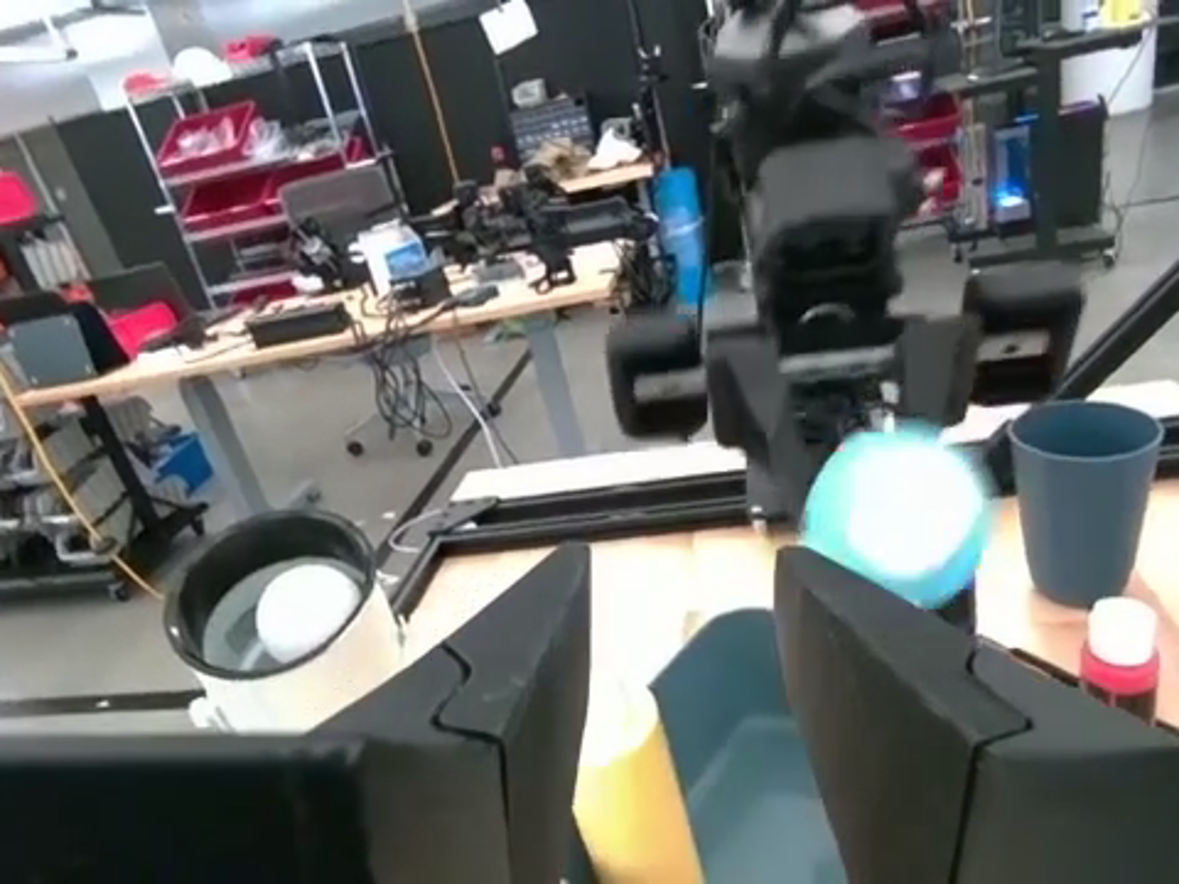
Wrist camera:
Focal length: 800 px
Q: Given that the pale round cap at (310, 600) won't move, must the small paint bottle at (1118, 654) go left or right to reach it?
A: Left
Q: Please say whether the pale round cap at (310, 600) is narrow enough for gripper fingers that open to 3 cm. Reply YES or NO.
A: NO
